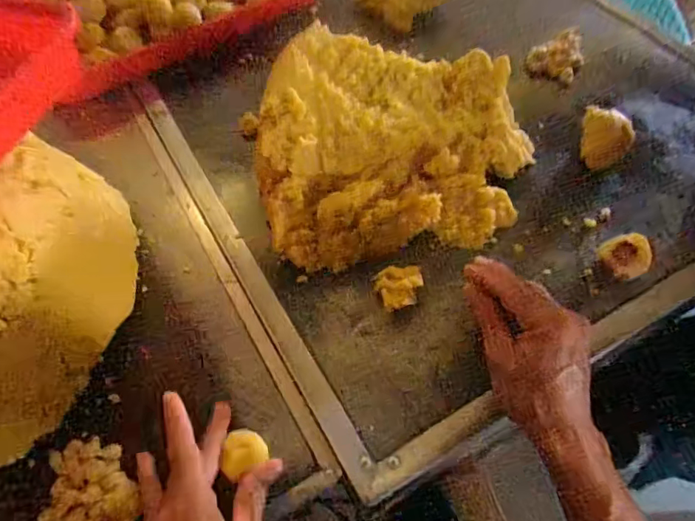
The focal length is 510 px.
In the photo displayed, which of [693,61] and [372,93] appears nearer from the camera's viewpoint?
[372,93]

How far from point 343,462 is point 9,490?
23.6 cm

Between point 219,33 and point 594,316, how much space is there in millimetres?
547

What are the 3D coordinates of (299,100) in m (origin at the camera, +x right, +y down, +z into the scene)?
(-0.042, -0.141, 0.451)

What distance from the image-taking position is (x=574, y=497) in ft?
1.182

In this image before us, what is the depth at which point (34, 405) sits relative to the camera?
38.1cm

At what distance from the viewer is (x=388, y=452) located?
1.291 ft

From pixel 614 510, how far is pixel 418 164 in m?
0.326

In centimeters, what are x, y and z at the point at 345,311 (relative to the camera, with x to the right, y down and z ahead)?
(-0.2, 4.6, 45.9)

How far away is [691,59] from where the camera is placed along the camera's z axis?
0.589m

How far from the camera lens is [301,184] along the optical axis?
18.48 inches

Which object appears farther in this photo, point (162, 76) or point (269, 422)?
point (162, 76)

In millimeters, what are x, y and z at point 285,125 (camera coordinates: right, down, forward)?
(-55, -121, 457)

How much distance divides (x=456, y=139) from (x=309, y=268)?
19.5 centimetres

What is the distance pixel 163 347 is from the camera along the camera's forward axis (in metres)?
0.460

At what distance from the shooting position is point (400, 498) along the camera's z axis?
0.382 m

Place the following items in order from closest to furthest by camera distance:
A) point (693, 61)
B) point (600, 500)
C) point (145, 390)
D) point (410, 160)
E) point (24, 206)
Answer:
point (600, 500) → point (24, 206) → point (145, 390) → point (410, 160) → point (693, 61)

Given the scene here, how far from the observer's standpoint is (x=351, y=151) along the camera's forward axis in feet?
1.584

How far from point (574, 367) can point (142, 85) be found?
56.5 centimetres

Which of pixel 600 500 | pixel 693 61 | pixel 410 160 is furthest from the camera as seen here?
pixel 693 61

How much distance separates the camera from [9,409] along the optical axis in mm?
364

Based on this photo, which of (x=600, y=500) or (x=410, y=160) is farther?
(x=410, y=160)

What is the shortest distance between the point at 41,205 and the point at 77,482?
0.215 m
